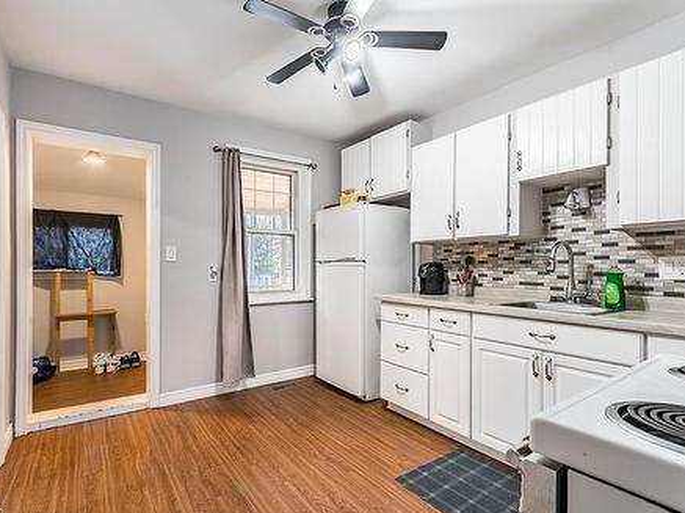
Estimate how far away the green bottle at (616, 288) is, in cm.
203.5
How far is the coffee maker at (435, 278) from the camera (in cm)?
296.9
